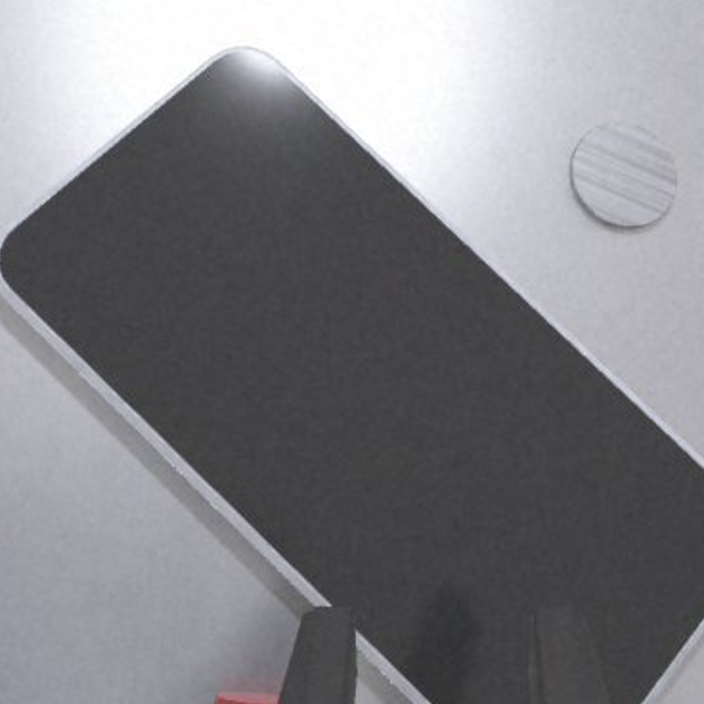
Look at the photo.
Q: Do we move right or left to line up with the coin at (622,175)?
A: Right
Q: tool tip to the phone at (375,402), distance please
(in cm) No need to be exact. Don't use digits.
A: Five centimetres
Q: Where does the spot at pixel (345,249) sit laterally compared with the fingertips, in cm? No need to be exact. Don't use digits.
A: Two centimetres left
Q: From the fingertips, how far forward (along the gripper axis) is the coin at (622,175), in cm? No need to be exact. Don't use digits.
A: Ten centimetres
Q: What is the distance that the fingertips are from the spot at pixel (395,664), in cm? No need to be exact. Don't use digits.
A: Three centimetres
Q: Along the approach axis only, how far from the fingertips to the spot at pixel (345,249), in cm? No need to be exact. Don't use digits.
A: Seven centimetres
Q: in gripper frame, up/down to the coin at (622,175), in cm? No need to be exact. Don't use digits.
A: Three centimetres up
